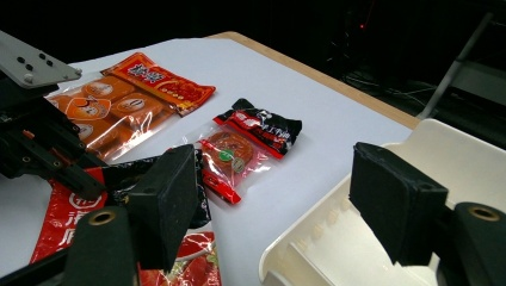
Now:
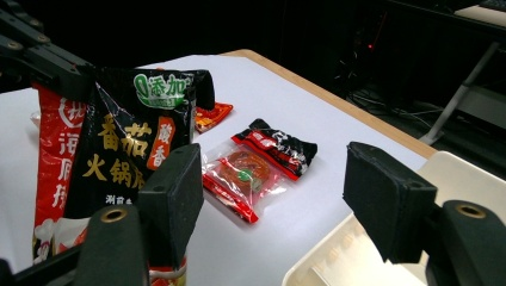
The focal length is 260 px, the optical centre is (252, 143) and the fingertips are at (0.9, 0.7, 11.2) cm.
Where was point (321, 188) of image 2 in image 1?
[307, 165]
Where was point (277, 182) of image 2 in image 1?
[260, 161]
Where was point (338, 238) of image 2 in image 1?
[322, 214]
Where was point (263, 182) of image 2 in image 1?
[245, 162]
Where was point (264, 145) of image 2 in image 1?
[247, 125]
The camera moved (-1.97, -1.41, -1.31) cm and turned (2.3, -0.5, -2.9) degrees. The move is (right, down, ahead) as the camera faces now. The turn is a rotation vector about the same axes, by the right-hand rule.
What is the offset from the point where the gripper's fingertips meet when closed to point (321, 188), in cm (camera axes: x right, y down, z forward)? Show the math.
In image 1: (307, 165)
Lens distortion: small
Corrected for the turn = (307, 165) rotated by (-2.3, 0.5, 2.9) degrees = (308, 178)
Shift in x = 308 - 321 = -13 px
Pixels from centre = 308 - 252 = 56 px
Depth = (focal length * move right - pixels from centre * move ahead) / shift = (260 * (-1.97) - 56 * (-1.31)) / (-13) = (-512.2 - (-73.36)) / (-13) = -438.84 / (-13) = 33.8 cm
Right of the camera ~ 9.0 cm
Down from the camera ~ 6.0 cm
From the fingertips = (right, down, depth) - fingertips = (9.0, 6.0, 33.8) - (0.9, 0.7, 11.2) = (8.1, 5.3, 22.6) cm
Between the fingers? no
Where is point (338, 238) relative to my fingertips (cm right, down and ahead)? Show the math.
In image 1: (322, 214)
Lens distortion: small
Corrected for the turn = (322, 214) rotated by (-2.3, 0.5, 2.9) degrees = (321, 229)
Shift in x = 321 - 338 = -17 px
Pixels from centre = 321 - 252 = 69 px
Depth = (focal length * move right - pixels from centre * move ahead) / shift = (260 * (-1.97) - 69 * (-1.31)) / (-17) = (-512.2 - (-90.39)) / (-17) = -421.81 / (-17) = 24.8 cm
Right of the camera = (x - centre x) * depth / focal length = (338 - 252) * 24.8 / 260 = 8.2 cm
Down from the camera = (y - centre y) * depth / focal length = (238 - 143) * 24.8 / 260 = 9.1 cm
From the fingertips = (right, down, depth) - fingertips = (8.2, 9.1, 24.8) - (0.9, 0.7, 11.2) = (7.3, 8.4, 13.6) cm
Between the fingers? no
